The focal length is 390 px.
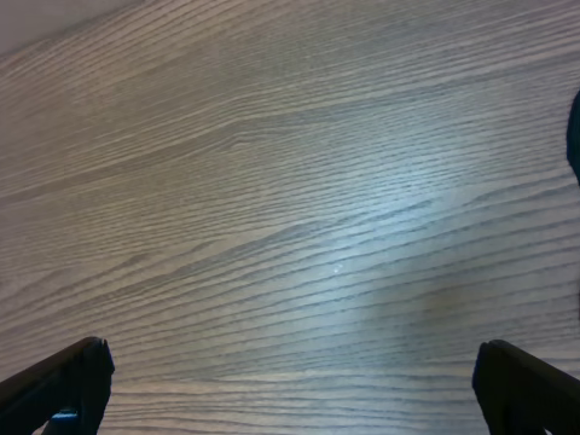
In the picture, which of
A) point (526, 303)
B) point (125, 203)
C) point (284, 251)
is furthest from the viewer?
point (125, 203)

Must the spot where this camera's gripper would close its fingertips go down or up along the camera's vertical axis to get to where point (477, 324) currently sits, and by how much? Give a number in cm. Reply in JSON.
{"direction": "down", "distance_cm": 4.4}

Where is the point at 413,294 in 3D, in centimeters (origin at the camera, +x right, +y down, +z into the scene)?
(9.5, 5.9, 30.1)

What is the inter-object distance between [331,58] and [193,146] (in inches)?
5.79

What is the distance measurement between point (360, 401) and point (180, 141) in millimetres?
276

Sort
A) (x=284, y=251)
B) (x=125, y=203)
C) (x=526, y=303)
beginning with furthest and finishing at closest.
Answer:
(x=125, y=203) → (x=284, y=251) → (x=526, y=303)

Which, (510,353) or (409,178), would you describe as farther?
(409,178)

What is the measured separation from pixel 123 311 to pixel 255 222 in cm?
15.9

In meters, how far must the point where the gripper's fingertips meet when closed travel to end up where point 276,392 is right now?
0.259

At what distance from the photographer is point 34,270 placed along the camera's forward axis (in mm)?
413

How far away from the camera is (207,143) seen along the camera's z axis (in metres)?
0.362

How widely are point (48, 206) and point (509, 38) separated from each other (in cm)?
45.5

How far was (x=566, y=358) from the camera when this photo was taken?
26.9cm

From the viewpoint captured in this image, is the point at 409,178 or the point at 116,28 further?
the point at 116,28

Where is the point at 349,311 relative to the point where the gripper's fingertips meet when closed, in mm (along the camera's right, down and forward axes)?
(48, 41, 220)

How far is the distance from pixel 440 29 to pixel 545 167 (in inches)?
5.25

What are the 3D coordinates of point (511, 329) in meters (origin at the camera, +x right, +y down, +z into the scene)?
(0.160, 0.081, 0.280)

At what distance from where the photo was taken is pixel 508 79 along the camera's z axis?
0.956 ft

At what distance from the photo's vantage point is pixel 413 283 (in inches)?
11.87

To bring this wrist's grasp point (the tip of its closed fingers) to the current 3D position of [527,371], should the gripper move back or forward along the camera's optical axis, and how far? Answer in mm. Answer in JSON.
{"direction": "back", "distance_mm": 20}

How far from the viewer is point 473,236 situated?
29.1cm

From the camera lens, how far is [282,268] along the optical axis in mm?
333

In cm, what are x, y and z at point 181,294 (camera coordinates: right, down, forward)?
(-9.9, 7.0, 36.0)

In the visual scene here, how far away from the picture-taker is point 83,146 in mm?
404

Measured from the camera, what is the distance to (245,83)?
355 millimetres

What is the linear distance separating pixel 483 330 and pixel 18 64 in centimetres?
53.9
